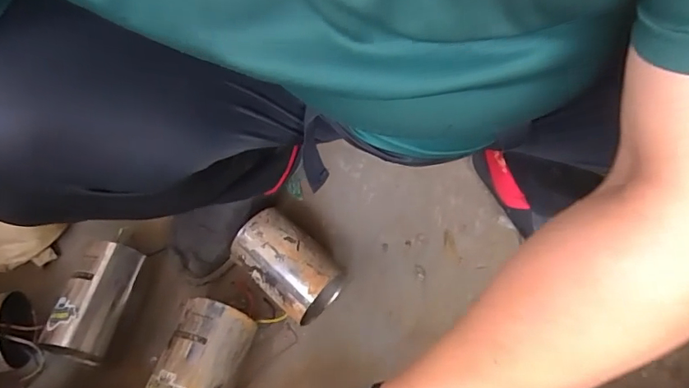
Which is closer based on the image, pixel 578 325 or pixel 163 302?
pixel 578 325

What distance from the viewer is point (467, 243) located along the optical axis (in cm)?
71.6

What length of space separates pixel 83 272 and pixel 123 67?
36.2 cm

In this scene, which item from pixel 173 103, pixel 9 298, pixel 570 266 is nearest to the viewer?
pixel 570 266

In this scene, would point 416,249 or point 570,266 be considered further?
point 416,249

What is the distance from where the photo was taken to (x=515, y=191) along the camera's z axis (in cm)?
67.5

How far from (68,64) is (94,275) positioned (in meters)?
0.364

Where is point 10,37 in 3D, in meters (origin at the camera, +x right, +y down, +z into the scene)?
(-0.174, -0.081, 0.239)

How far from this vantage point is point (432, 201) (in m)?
0.751

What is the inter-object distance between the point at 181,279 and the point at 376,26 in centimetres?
47.4

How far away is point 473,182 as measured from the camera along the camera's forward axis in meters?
0.767

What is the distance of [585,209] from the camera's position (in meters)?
0.289

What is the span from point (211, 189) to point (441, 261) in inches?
14.73

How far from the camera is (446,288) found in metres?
0.663

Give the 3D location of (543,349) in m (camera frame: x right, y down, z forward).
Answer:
(0.113, 0.089, 0.284)

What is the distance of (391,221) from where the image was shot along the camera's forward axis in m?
0.721

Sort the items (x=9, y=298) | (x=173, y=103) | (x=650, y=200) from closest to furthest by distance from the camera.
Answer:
(x=650, y=200), (x=173, y=103), (x=9, y=298)

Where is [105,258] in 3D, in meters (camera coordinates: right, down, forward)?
(-0.291, 0.079, 0.567)

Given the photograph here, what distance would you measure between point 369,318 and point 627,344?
39.9cm

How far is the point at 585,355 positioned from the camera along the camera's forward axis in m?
0.273

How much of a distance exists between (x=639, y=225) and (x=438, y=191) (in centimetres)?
51.2

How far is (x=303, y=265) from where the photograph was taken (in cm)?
57.5

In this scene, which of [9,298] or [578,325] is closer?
[578,325]
